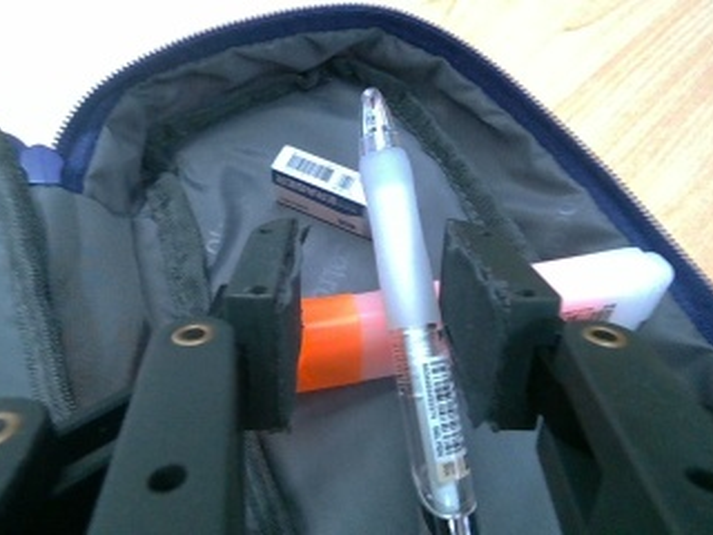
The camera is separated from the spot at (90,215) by 131 mm.
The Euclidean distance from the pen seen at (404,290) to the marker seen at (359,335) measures 14 mm.
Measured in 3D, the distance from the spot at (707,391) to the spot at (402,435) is 78 mm.
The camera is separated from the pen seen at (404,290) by 106 mm.
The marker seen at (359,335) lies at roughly 106 mm from the camera.
